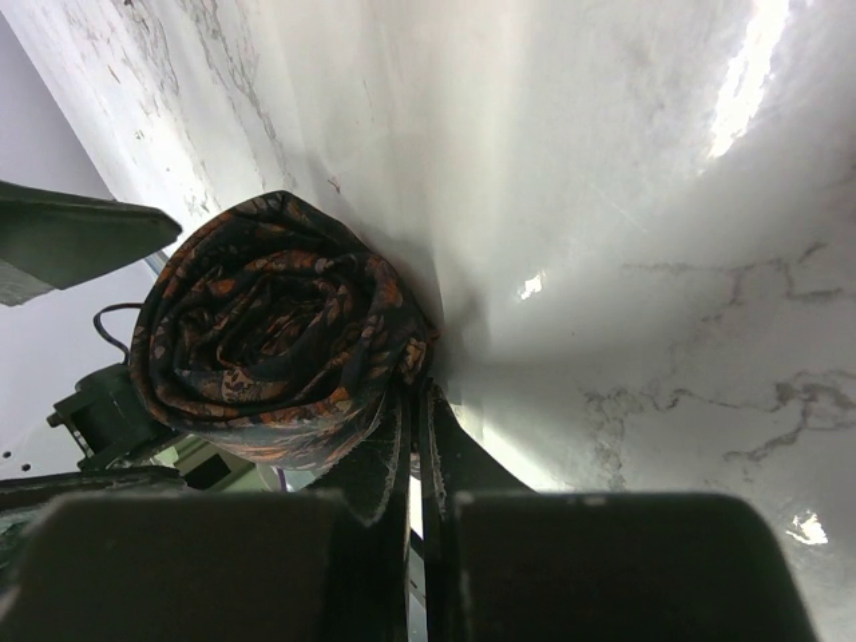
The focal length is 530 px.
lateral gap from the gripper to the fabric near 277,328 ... left 3.6 cm
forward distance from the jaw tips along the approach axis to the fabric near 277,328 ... 0.7 cm
